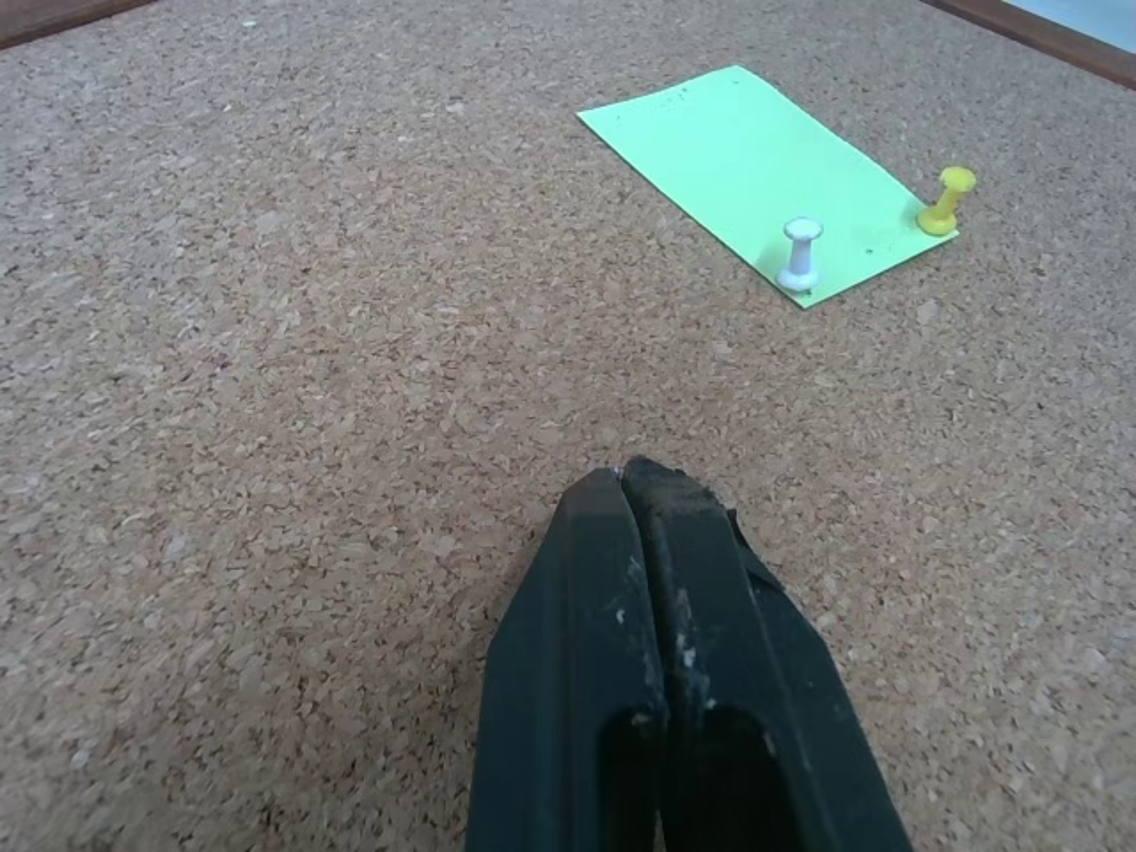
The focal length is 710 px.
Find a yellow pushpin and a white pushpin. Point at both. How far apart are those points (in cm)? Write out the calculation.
Yellow pushpin: at (948, 199), depth: about 14.5 cm
White pushpin: at (799, 252), depth: about 13.0 cm
Offset across the image: about 4.0 cm
Depth offset = 14.5 - 13.0 = 1.5 cm
Straight-line distance = sqrt(offset across the image^2 + depth offset^2) = sqrt(4.0^2 + 1.5^2) = 4.3 cm
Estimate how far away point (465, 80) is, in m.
0.165
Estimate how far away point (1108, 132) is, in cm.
19.1
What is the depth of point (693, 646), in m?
0.061
